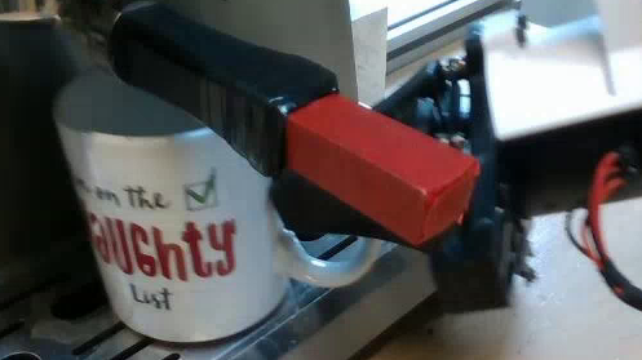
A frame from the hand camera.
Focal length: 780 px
[request] Turning the camera which way, right or left, would fail to move the white mug at 196,254 toward the centre of the frame? Return JSON.
[reply] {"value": "right"}
[request] If the red block at 401,177 and the white mug at 196,254 are sorted by x with reverse=False, which ends up last, the white mug at 196,254 or the red block at 401,177? Return JSON.
[reply] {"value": "the red block"}
[request] With equal real widths, which would appear wider in the image: the white mug at 196,254 or the red block at 401,177? Return JSON.
[reply] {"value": "the red block"}
[request] Which of the red block at 401,177 or the white mug at 196,254 sits with a smaller gap to the image's lower border? Return JSON.
[reply] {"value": "the white mug"}
